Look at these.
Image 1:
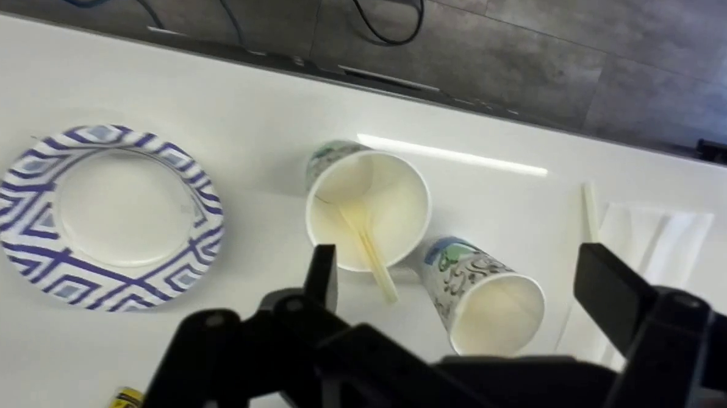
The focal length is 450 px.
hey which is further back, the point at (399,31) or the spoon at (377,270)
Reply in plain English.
Out of the point at (399,31) and the spoon at (377,270), the one further from the camera is the point at (399,31).

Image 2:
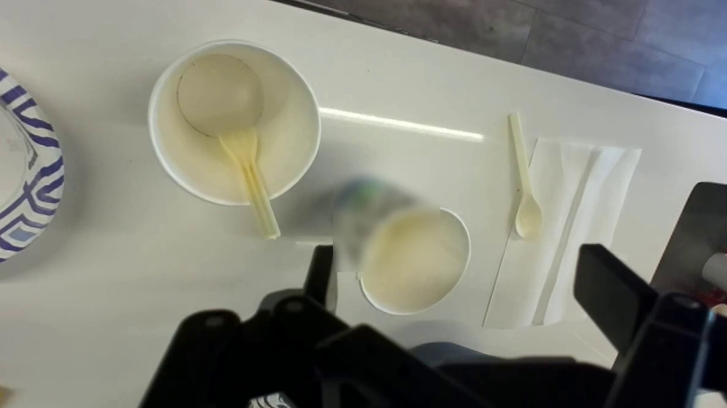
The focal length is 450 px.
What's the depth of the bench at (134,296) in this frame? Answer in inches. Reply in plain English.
In this image, the depth of the bench at (134,296) is roughly 14.5 inches.

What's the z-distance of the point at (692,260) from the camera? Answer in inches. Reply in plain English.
The point at (692,260) sits 25.4 inches from the camera.

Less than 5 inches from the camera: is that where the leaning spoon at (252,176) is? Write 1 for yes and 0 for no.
0

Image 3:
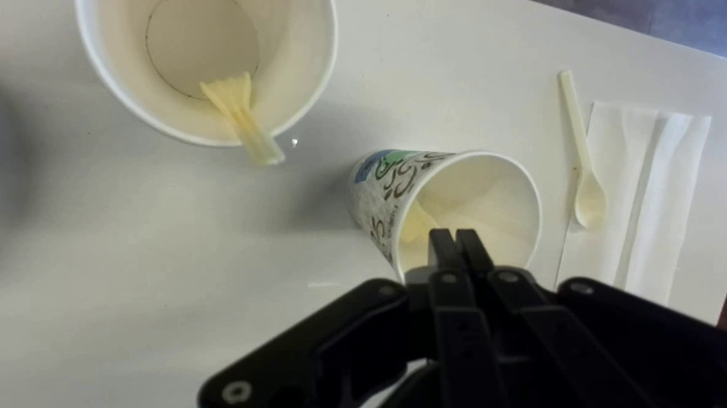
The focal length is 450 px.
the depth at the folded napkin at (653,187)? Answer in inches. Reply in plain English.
The folded napkin at (653,187) appears at a camera distance of 16.8 inches.

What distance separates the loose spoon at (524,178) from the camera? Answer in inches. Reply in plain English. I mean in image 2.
The distance between the lens and the loose spoon at (524,178) is 18.0 inches.

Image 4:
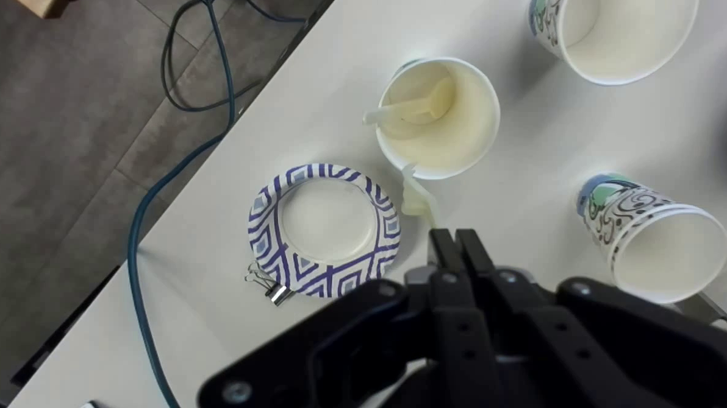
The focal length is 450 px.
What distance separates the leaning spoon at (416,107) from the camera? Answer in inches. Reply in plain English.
The image puts the leaning spoon at (416,107) at a depth of 14.8 inches.

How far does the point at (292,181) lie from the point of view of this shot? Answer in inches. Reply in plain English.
From the lens, the point at (292,181) is about 16.7 inches away.

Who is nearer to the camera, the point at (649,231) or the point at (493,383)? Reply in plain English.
Out of the point at (649,231) and the point at (493,383), closest to the camera is the point at (493,383).

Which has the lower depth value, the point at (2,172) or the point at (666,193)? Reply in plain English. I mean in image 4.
Of the point at (2,172) and the point at (666,193), the one in front from the camera's view is the point at (666,193).

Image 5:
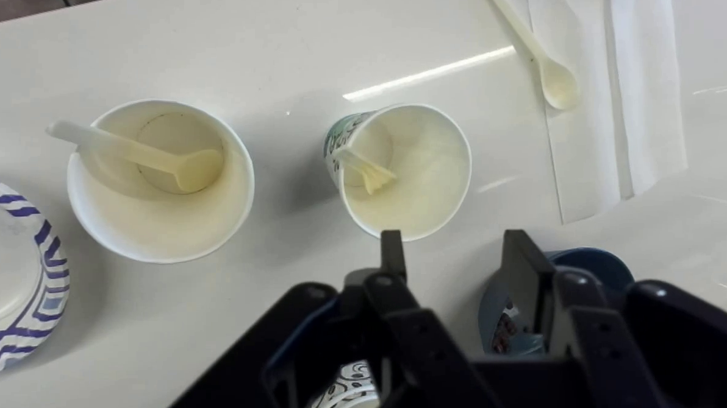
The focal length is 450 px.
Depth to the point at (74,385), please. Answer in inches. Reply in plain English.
The point at (74,385) sits 14.3 inches from the camera.

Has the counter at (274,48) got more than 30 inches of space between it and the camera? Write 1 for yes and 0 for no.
0

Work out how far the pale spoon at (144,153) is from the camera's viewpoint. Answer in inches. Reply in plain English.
The camera's distance to the pale spoon at (144,153) comes out to 10.5 inches.

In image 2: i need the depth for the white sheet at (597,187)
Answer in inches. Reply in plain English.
In camera coordinates, the white sheet at (597,187) has a depth of 20.2 inches.

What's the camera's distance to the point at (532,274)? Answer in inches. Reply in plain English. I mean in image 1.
In camera coordinates, the point at (532,274) has a depth of 19.7 inches.

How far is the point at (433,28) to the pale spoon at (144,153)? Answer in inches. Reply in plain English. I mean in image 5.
Straight-line distance, the point at (433,28) to the pale spoon at (144,153): 9.6 inches.

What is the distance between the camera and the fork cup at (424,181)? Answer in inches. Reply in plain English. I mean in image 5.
From the lens, the fork cup at (424,181) is about 13.0 inches away.

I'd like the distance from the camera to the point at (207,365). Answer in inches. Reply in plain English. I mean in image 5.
The point at (207,365) lies at roughly 15.4 inches from the camera.

